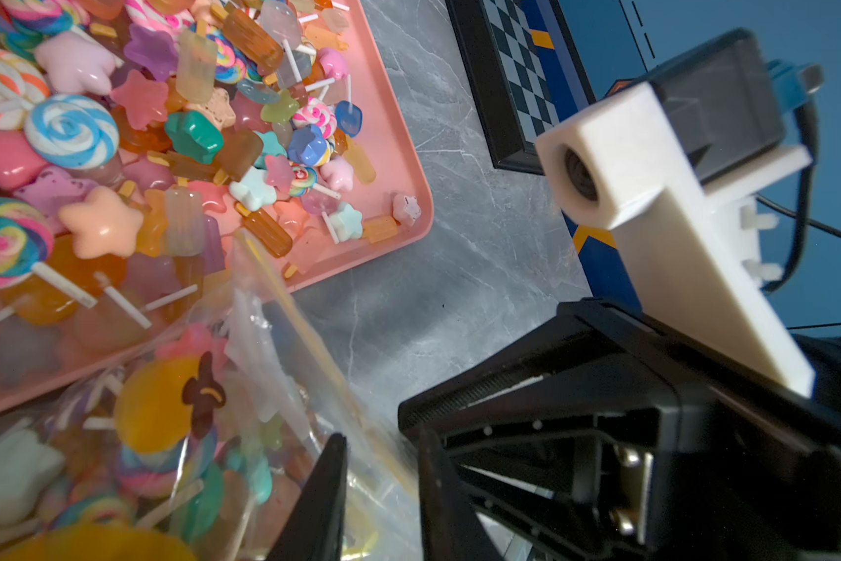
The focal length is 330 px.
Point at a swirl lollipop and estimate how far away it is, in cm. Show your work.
Location: (71, 129)
Edges: (56, 165), (89, 99)
Span in the image = √((89 - 56)² + (165 - 99)²) = 74 px
True span ≈ 2.7 cm
Depth = focal length × true span / span in the image = 330 × 2.7 / 74 = 12.0 cm
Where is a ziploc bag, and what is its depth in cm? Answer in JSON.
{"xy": [163, 465], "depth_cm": 9.6}
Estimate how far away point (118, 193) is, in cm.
13.3
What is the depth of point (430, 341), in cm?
24.8
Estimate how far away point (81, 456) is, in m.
0.099
